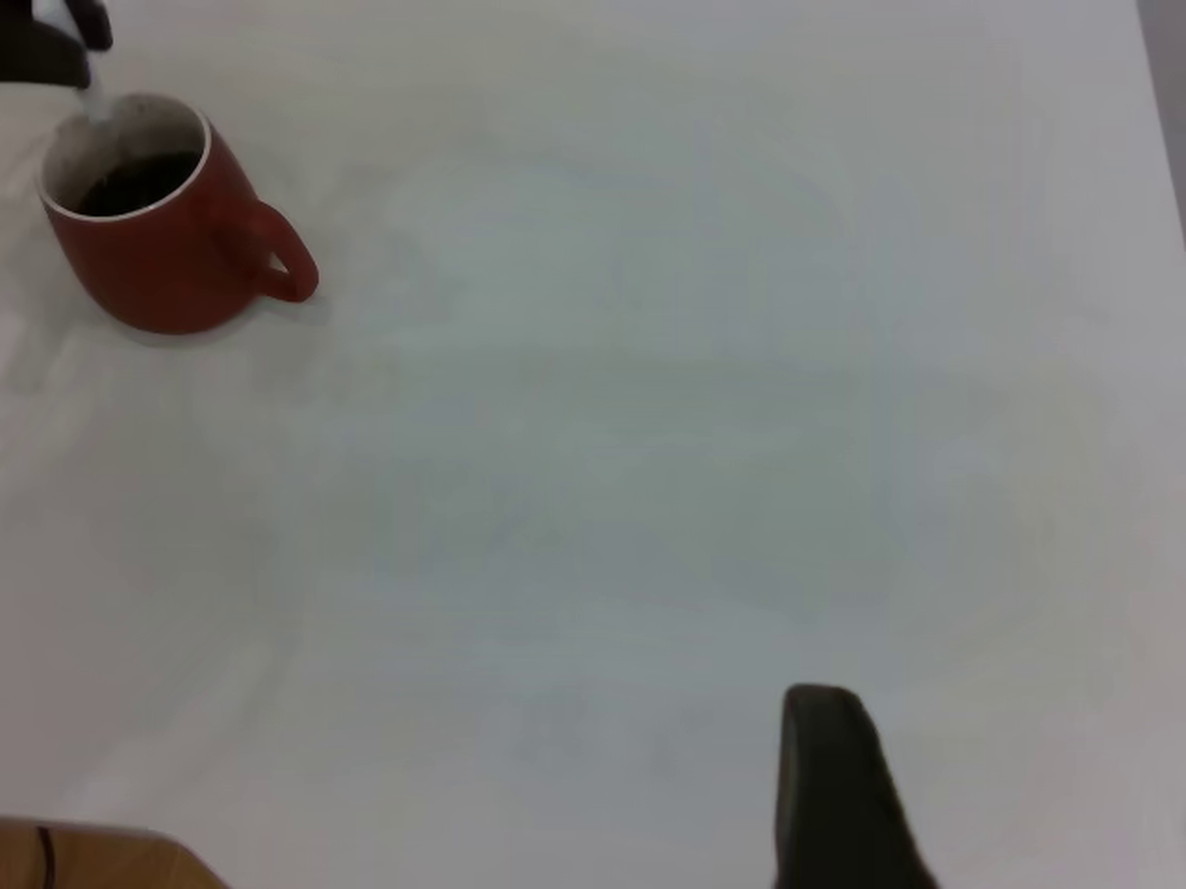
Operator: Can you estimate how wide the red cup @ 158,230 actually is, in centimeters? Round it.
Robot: Close to 10 cm.
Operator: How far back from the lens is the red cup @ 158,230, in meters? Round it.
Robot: The red cup @ 158,230 sits about 0.51 m away.
